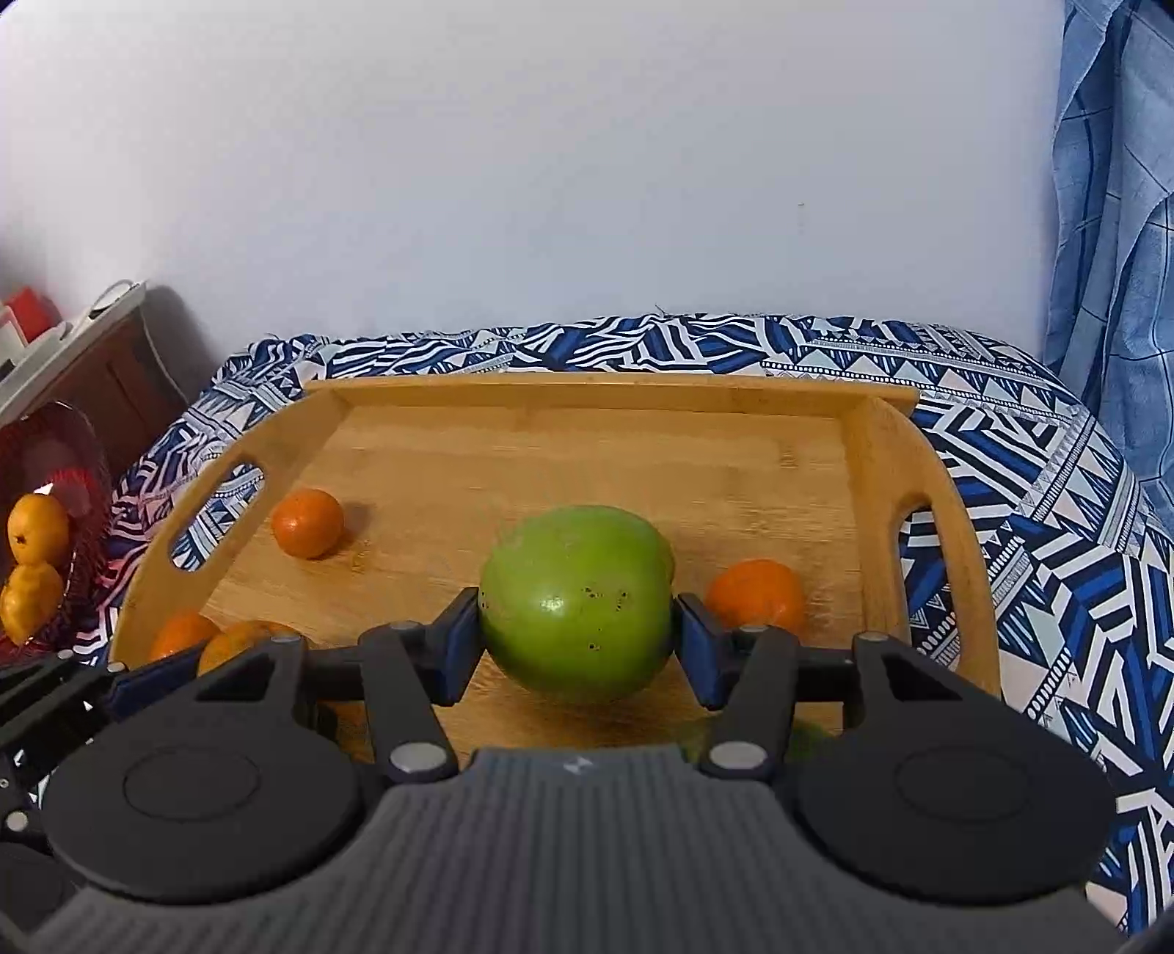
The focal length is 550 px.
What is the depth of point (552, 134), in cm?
36.5
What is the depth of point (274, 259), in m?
0.467
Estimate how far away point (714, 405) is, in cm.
27.2
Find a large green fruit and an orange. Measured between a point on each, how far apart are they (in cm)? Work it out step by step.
Large green fruit: pixel (577, 591), depth: about 11.6 cm
Orange: pixel (307, 521), depth: about 22.9 cm
Difference in the image plane: about 12.4 cm
Depth difference = 22.9 - 11.6 = 11.3 cm
Total distance = sqrt(difference in the image plane^2 + depth difference^2) = sqrt(12.4^2 + 11.3^2) = 16.8 cm
